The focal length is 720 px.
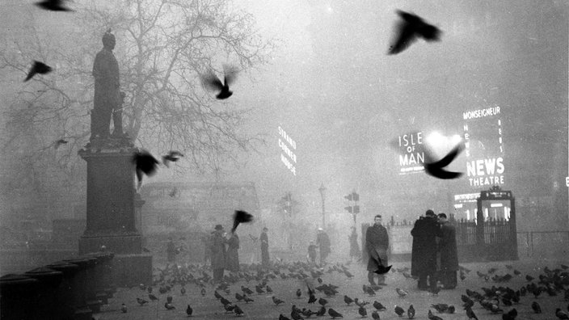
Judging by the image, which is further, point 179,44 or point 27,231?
point 27,231

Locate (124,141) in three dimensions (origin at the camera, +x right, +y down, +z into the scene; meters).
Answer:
(-3.84, -0.44, 17.34)

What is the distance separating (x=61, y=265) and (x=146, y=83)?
76.5ft

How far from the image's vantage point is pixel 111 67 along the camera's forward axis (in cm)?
1783

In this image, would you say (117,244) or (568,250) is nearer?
(117,244)

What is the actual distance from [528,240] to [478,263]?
22.8ft

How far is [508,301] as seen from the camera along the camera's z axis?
11555 mm

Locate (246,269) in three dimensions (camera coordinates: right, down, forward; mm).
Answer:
(-1538, 4388, 28922)

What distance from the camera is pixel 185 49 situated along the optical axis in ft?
99.8

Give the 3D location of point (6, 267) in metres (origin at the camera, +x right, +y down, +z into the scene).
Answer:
(-8.91, 3.44, 23.17)

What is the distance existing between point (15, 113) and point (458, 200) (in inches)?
1384

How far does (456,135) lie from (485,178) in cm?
582

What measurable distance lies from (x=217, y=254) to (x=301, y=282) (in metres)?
2.68

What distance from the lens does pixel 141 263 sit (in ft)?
56.1

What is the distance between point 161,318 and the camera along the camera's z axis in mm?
11578

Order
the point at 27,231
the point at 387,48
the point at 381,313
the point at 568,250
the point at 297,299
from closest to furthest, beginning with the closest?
the point at 381,313
the point at 297,299
the point at 568,250
the point at 27,231
the point at 387,48

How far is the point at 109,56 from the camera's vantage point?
17.9 metres

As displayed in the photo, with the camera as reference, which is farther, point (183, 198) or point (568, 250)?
point (183, 198)

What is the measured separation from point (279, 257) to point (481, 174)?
16.2 metres

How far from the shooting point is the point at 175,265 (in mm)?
27953

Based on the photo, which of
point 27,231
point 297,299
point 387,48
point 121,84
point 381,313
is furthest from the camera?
point 387,48

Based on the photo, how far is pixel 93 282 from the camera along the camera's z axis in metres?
11.8

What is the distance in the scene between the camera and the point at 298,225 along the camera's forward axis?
62.2 meters
